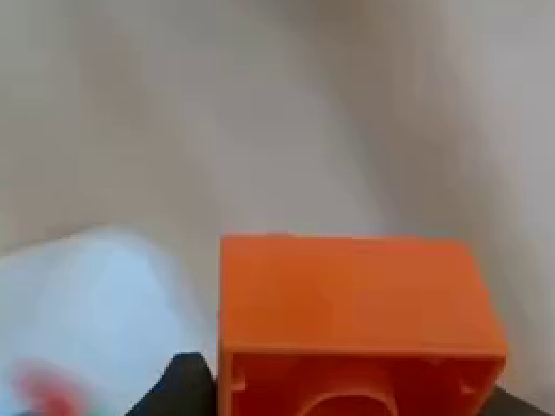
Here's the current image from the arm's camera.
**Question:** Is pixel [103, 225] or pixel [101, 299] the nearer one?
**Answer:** Closer: pixel [101, 299]

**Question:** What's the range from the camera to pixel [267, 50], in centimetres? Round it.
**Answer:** Looks like 21 cm.

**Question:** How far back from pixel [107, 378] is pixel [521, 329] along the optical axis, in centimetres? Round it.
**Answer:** That's about 6 cm.

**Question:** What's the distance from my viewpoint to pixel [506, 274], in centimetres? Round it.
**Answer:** 23 cm from the camera.

